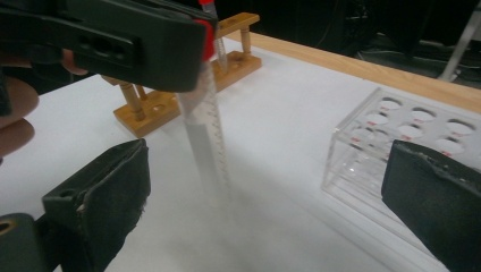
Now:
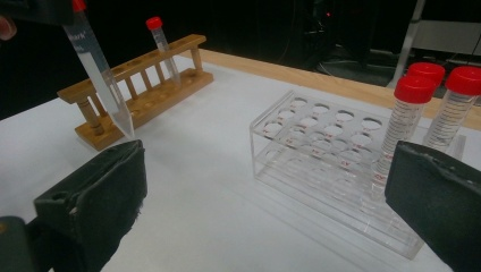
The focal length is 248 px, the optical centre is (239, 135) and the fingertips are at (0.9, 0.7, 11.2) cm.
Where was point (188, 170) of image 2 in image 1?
[242, 172]
